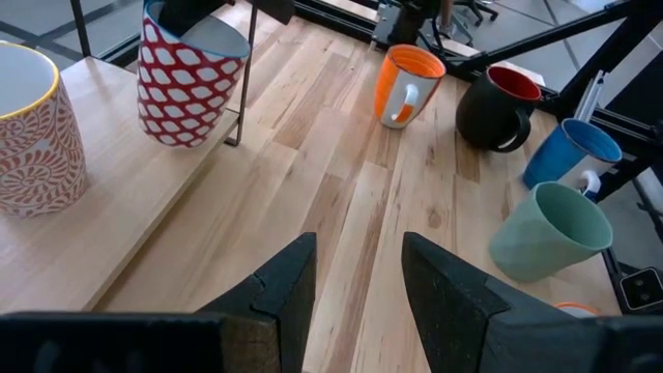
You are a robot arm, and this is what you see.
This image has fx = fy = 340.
To close the sideways distance to the orange-rimmed white ceramic mug located at (x=415, y=89), should the arm shift right or left as seen by the wrist camera? right
When the red-and-white patterned mug located at (x=190, y=65) and the orange-rimmed white ceramic mug located at (x=415, y=89) are slid together sideways, which edge of the red-and-white patterned mug located at (x=190, y=65) makes contact, right or left? right
Someone ordered these by distance from the lens, farthest first: the orange-rimmed white ceramic mug located at (x=415, y=89), then the red-and-white patterned mug located at (x=190, y=65). Is that correct or wrong? correct
Adding atmospheric haze in post, where far objects fade toward gray, which of the orange-rimmed white ceramic mug located at (x=415, y=89) or the red-and-white patterned mug located at (x=190, y=65) would keep more of its original color? the red-and-white patterned mug
After spinning the image a full circle, would the red-and-white patterned mug located at (x=190, y=65) lie left or right of centre? left
